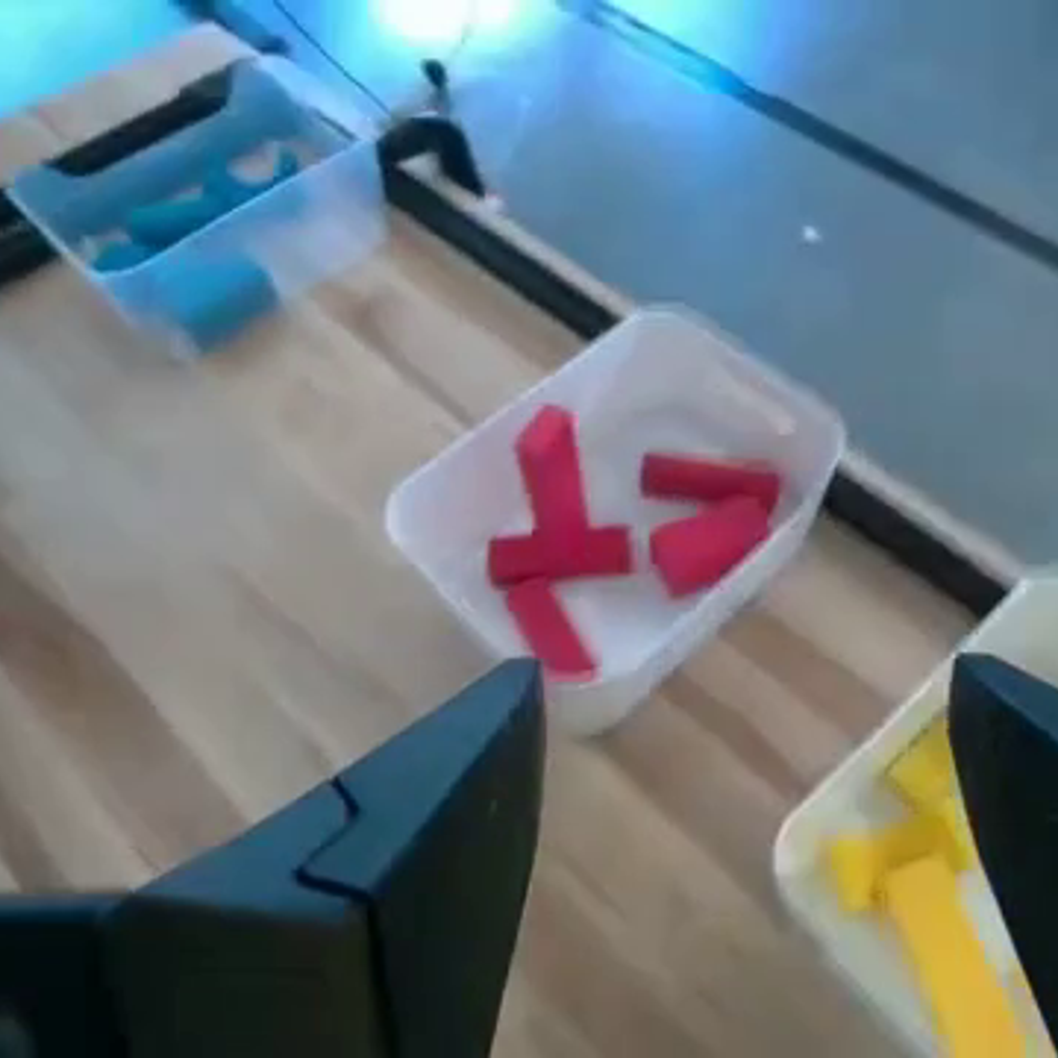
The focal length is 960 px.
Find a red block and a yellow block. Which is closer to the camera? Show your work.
Red block: at (697, 545), depth ≈ 48.8 cm
Yellow block: at (974, 1015), depth ≈ 38.4 cm
Comparison: 38.4 < 48.8
Answer: yellow block
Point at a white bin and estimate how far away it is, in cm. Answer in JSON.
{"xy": [665, 392], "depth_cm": 55.7}
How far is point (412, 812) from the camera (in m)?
0.070
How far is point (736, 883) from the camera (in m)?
0.429
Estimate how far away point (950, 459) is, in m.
1.687
